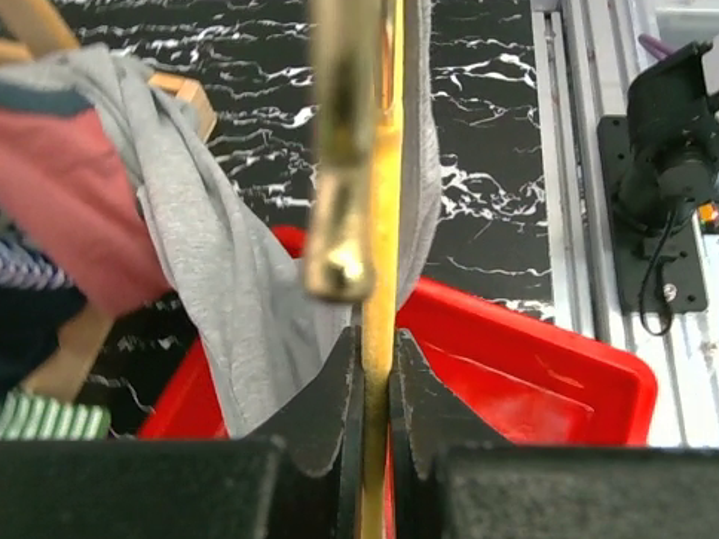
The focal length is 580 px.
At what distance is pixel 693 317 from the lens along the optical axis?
1.482ft

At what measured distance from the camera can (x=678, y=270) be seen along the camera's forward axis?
1.521 feet

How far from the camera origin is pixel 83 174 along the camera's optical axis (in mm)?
323

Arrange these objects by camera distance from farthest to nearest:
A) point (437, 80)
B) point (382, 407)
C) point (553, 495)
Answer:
point (437, 80) → point (382, 407) → point (553, 495)

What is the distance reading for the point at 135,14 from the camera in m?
0.663

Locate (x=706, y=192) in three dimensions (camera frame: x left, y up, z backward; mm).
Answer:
(-250, 56, -401)

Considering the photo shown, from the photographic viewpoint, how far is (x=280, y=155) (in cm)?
55.9

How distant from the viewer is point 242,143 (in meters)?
0.569

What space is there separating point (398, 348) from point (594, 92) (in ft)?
1.765

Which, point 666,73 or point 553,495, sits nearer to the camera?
point 553,495

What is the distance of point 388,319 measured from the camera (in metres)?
0.114

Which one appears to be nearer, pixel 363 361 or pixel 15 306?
pixel 363 361

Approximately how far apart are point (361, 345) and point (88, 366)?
1.348 ft

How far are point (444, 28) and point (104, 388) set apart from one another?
485 millimetres

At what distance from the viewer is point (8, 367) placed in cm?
36.5

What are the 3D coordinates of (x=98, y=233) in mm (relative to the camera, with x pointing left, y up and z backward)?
(149, 20, -339)

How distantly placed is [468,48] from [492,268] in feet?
0.852

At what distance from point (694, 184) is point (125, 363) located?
0.454 meters

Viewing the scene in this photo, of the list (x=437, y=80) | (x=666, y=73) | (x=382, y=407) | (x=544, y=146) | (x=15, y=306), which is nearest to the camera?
(x=382, y=407)

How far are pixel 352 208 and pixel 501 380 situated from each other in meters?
0.367

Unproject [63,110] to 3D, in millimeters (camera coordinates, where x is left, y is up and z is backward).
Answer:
(160, 86, -319)

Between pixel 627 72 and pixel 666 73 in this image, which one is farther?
pixel 627 72

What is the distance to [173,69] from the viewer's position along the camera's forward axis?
2.036ft
